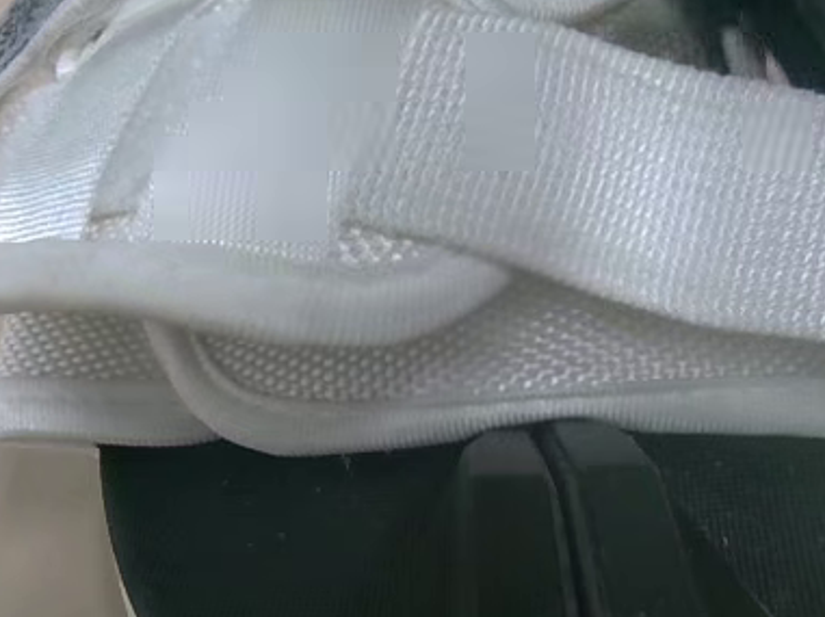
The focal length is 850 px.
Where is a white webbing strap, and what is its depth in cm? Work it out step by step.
Position in the image: (674, 191)
Edge pixels: (747, 332), (803, 92)
Size in pixels = √((803 - 747)² + (332 - 92)²) = 246 px
Actual size ≈ 2.3 cm
Distance from the camera = focal length · actual size / size in pixels = 850 · 2.3 / 246 = 7.9 cm
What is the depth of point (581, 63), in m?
0.086
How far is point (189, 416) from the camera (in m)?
0.102
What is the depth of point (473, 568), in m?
0.064
